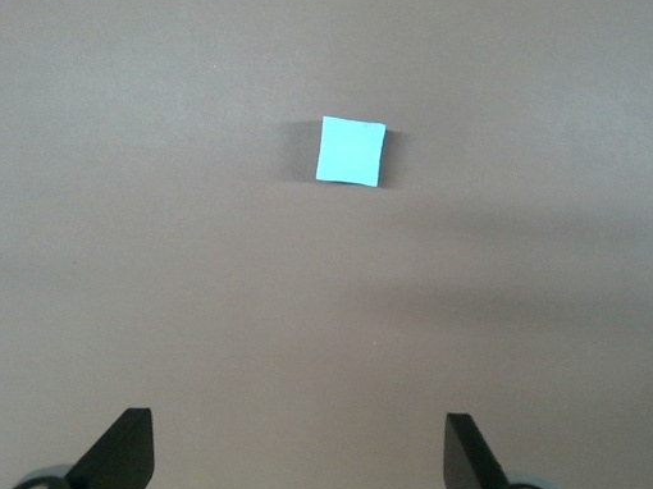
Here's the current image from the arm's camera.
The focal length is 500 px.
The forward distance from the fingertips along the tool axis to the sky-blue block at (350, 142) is 316 millimetres.
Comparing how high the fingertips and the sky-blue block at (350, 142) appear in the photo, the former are lower.
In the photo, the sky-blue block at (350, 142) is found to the right of the gripper.
